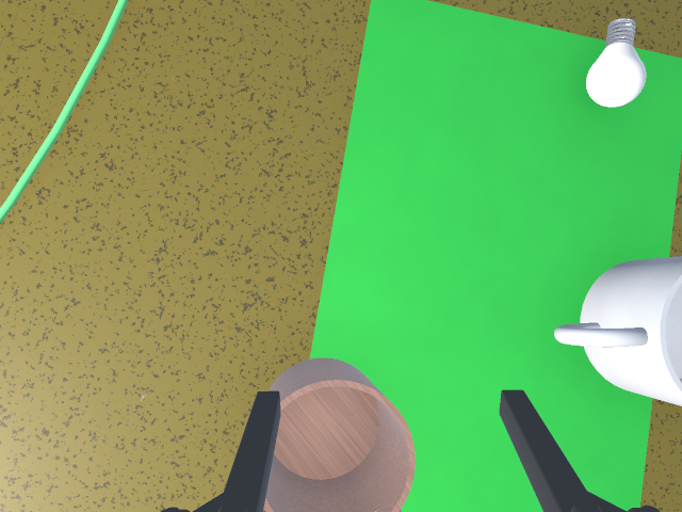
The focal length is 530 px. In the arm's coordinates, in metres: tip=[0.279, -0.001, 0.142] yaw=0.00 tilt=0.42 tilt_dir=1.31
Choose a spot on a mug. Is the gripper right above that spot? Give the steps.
Mug: at (338, 443)
Where the gripper would land: (342, 353)
Error right in the image ≈ -0.003 m
Error up in the image ≈ -0.054 m
Image right, in the arm's axes = (cos(yaw), sin(yaw)) = (cos(0.00), sin(0.00)) = (1.000, 0.000)
Image up, in the arm's axes = (-sin(yaw), cos(yaw)) = (0.000, 1.000)
Move = error right × image right + error up × image up = -0.003 × (1.000, 0.000) + (-0.054) × (0.000, 1.000) = (-0.003, -0.054) m
Goal = tip + move = (0.279, -0.001) + (-0.003, -0.054) = (0.276, -0.055) m
Distance to move = √((-0.003)² + (-0.054)²) = 0.054 m
Lined up (within 0.02 m)? 0.054 ≥ 0.02, so no
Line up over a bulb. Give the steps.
Bulb: at (617, 67)
Where the gripper would land: (342, 353)
Error right in the image ≈ 0.170 m
Error up in the image ≈ 0.178 m
Image right, in the arm's axes = (cos(yaw), sin(yaw)) = (cos(0.00), sin(0.00)) = (1.000, 0.000)
Image up, in the arm's axes = (-sin(yaw), cos(yaw)) = (0.000, 1.000)
Move = error right × image right + error up × image up = 0.170 × (1.000, 0.000) + 0.178 × (0.000, 1.000) = (0.170, 0.178) m
Goal = tip + move = (0.279, -0.001) + (0.170, 0.178) = (0.449, 0.177) m
Distance to move = √(0.170² + 0.178²) = 0.246 m
Lined up already (within 0.02 m)? 0.246 ≥ 0.02, so no
